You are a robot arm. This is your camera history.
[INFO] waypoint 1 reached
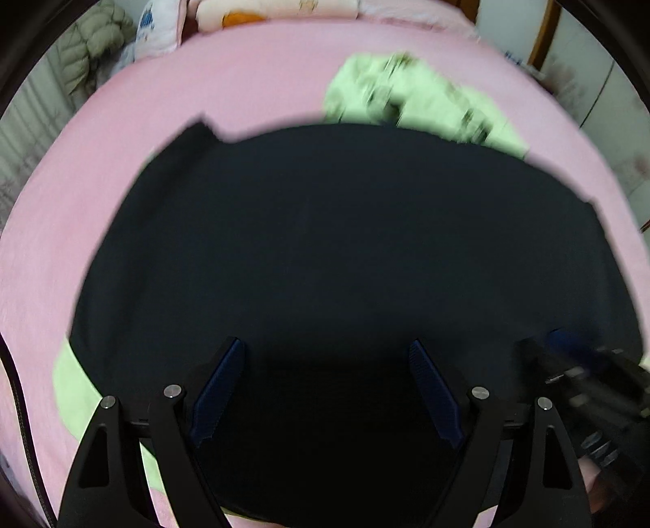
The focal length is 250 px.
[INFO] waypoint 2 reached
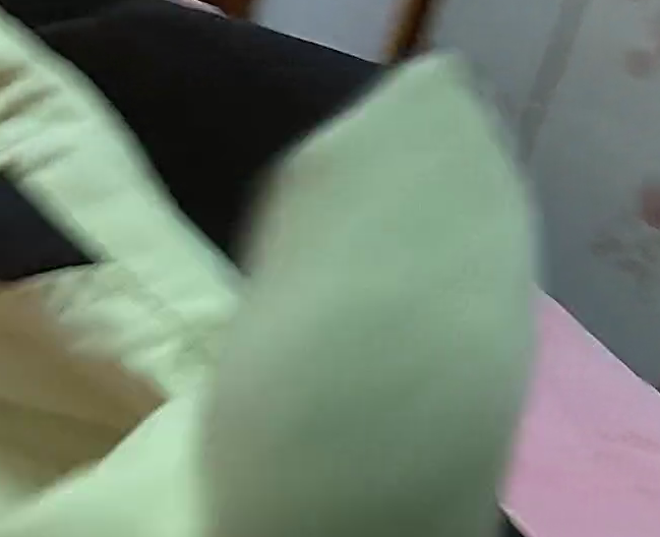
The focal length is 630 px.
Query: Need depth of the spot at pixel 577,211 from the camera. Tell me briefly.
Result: Approximately 60 inches.
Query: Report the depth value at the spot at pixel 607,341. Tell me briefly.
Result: Maybe 57 inches.
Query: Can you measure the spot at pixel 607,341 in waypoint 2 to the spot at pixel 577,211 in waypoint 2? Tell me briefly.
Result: Close to 13 inches.
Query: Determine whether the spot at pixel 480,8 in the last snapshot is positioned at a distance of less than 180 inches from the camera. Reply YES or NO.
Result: YES
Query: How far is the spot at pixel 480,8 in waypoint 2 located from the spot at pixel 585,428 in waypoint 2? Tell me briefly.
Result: Estimated: 65 inches.
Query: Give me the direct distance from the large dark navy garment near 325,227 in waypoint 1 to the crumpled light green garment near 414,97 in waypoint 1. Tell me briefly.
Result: About 8 inches apart.
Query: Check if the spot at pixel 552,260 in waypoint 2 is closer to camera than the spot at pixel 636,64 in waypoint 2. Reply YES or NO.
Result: NO
